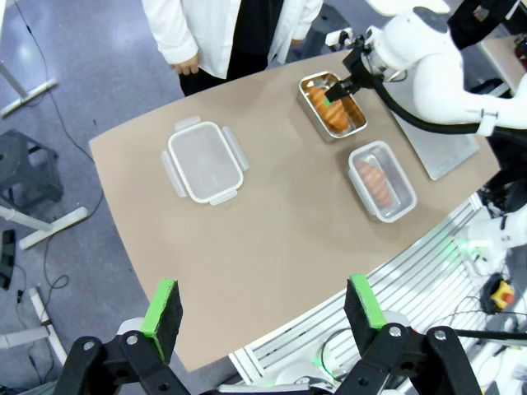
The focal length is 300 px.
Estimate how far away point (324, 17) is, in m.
1.513
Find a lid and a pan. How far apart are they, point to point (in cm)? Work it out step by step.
Lid: at (206, 161), depth ≈ 68.1 cm
Pan: at (355, 113), depth ≈ 74.8 cm
Gap across the image ≈ 40.4 cm
Depth gap = 74.8 - 68.1 = 6.7 cm
Total distance = √(gap across the image² + depth gap²) = √(40.4² + 6.7²) = 41.0 cm
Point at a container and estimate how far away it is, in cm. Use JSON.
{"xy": [382, 180], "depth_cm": 72.1}
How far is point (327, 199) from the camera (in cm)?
70.9
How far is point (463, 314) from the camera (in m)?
0.837
